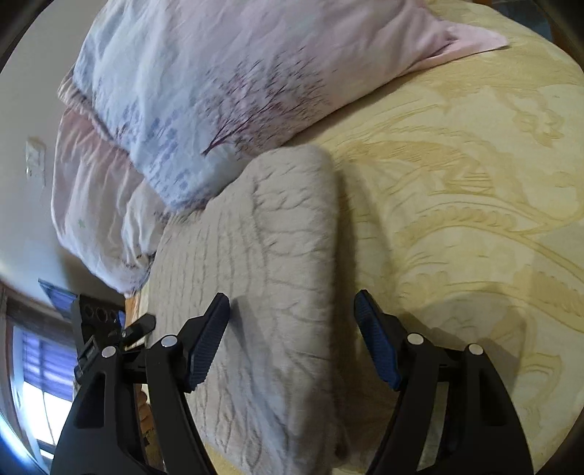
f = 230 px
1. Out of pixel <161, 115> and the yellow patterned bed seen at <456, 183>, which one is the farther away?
Pixel <161, 115>.
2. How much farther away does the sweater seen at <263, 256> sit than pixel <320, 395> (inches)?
1.9 inches.
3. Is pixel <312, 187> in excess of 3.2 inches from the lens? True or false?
True.
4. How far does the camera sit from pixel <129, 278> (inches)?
18.0 inches.
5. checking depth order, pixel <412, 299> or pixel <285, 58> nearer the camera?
Pixel <412, 299>.
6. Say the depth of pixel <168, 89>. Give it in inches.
5.9 inches.
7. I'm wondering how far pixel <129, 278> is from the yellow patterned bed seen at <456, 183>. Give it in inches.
25.0 inches.
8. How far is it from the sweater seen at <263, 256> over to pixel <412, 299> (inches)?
3.3 inches.
